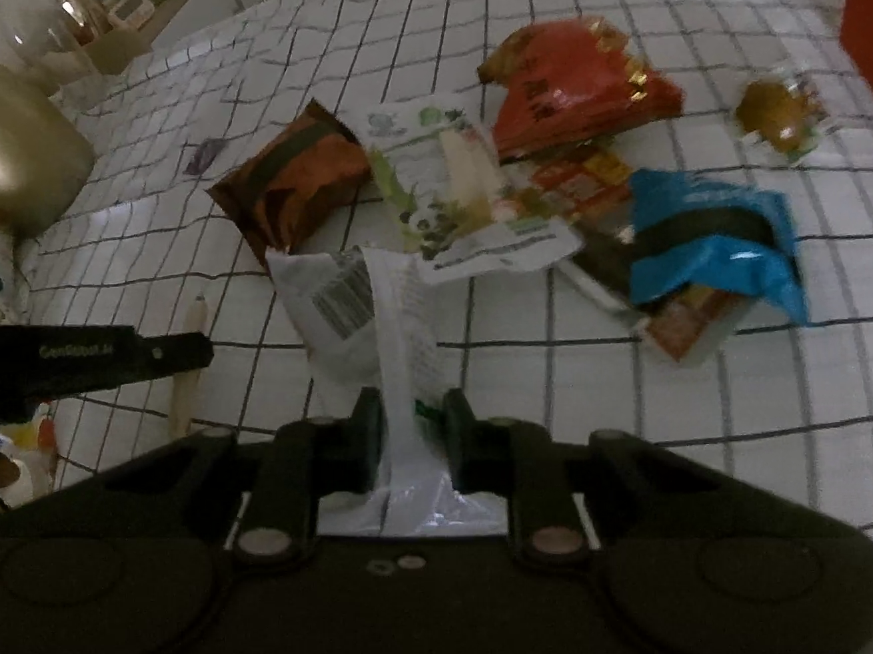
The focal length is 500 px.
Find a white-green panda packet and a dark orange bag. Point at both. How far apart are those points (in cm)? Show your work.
White-green panda packet: at (458, 182), depth ≈ 24.8 cm
Dark orange bag: at (297, 169), depth ≈ 26.3 cm
Difference in the image plane ≈ 8.7 cm
Depth difference = 26.3 − 24.8 = 1.5 cm
Straight-line distance = √(difference in the image plane² + depth difference²) = √(8.7² + 1.5²) = 8.8 cm
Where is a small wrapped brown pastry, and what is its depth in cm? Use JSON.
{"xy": [777, 110], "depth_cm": 20.4}
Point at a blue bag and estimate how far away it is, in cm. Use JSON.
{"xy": [710, 236], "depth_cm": 16.1}
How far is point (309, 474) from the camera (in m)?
0.076
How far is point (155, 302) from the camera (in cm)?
31.1
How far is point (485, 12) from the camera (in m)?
0.372
